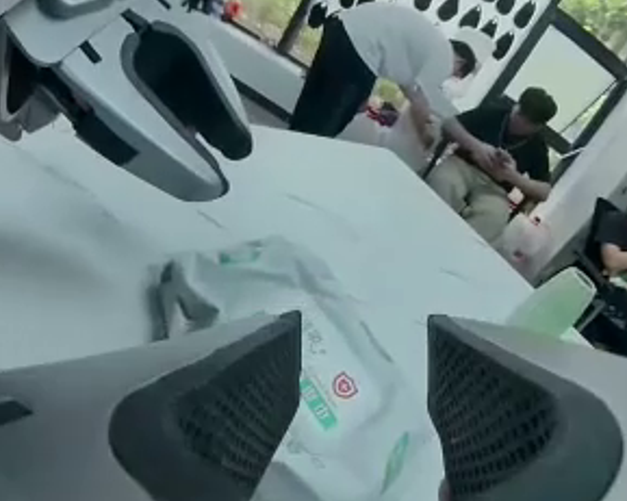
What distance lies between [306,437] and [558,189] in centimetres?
285.2

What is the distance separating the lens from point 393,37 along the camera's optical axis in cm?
130.5

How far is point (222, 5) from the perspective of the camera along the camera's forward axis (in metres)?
2.360

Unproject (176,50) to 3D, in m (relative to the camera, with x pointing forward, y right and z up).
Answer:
(0.157, -0.081, 0.106)

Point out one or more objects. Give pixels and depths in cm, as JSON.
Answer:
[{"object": "pack", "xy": [365, 432], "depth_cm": 19.4}]

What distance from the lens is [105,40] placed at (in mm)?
121

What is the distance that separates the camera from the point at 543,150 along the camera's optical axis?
4.828ft

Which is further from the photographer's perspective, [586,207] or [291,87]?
[291,87]

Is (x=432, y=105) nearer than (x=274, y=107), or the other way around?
(x=432, y=105)

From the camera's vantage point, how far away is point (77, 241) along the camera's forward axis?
0.219 metres

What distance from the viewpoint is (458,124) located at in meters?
1.576

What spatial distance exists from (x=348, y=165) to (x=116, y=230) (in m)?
0.384

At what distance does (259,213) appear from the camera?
13.56 inches

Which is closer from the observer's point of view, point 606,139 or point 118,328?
point 118,328

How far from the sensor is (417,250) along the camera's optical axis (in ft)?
1.458

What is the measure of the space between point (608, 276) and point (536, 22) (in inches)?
75.71

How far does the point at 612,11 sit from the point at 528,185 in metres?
1.897

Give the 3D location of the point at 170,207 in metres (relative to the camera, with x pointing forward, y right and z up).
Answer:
(0.288, -0.128, 0.034)
